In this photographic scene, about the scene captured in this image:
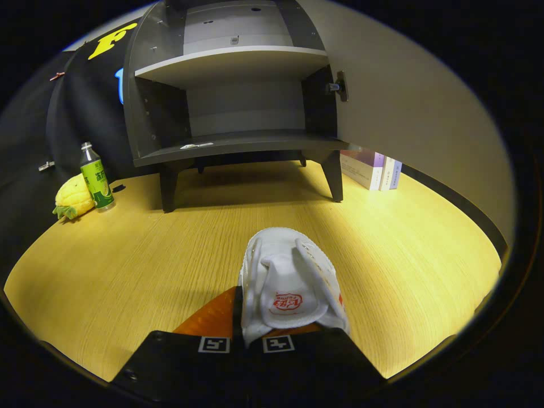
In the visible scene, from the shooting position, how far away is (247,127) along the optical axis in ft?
1.667

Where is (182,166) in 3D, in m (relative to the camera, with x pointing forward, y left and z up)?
(0.335, 0.178, 0.088)

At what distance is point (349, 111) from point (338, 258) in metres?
0.238

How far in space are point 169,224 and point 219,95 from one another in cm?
43.9

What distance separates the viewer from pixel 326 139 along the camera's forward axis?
0.288 m

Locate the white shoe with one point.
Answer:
[290, 283]

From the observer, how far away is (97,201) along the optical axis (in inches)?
12.49

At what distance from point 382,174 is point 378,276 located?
1.000 feet

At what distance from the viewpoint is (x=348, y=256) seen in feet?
0.737

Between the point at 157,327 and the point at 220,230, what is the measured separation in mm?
192

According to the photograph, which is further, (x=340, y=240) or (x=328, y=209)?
(x=328, y=209)

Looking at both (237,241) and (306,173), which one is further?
(306,173)

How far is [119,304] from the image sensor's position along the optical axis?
132 mm

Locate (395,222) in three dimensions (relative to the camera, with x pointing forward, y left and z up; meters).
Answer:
(0.286, -0.230, -0.036)

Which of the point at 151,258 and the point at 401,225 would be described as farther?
the point at 401,225

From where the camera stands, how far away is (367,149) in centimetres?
38.5

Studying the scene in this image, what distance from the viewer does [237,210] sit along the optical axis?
0.341m

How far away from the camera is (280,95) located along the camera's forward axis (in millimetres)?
465
